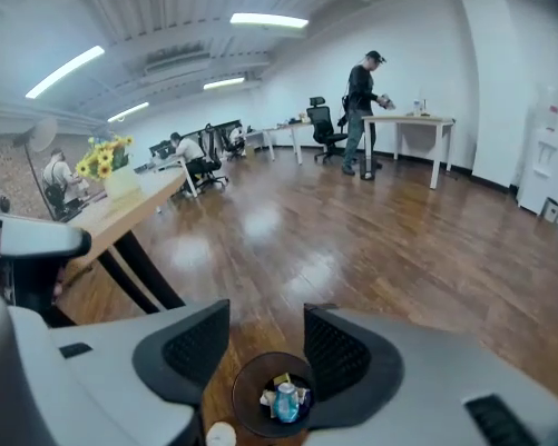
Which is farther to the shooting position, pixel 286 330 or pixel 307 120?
pixel 307 120

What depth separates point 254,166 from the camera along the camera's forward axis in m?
3.681

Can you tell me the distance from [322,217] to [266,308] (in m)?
0.887

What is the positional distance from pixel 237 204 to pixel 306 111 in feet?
7.163

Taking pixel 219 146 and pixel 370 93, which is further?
pixel 219 146

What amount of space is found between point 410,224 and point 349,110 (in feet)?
5.516

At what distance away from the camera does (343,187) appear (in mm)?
1837

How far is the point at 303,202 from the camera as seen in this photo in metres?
1.702

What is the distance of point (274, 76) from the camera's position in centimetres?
382.1

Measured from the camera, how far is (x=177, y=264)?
1.219 metres

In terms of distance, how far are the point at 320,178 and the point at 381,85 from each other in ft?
6.282

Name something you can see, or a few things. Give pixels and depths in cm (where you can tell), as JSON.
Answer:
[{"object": "person", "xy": [364, 111], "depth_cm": 182.9}, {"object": "bin", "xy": [255, 385]}]

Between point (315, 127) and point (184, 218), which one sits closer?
point (184, 218)

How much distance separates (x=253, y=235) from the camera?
138.5 centimetres

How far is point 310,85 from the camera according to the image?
3.124 m

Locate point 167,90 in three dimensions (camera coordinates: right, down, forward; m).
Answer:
(-3.247, -3.980, 3.593)

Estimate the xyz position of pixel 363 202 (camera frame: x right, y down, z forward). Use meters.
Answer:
(0.788, -0.184, 1.483)

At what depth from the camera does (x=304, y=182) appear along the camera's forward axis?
2.179m
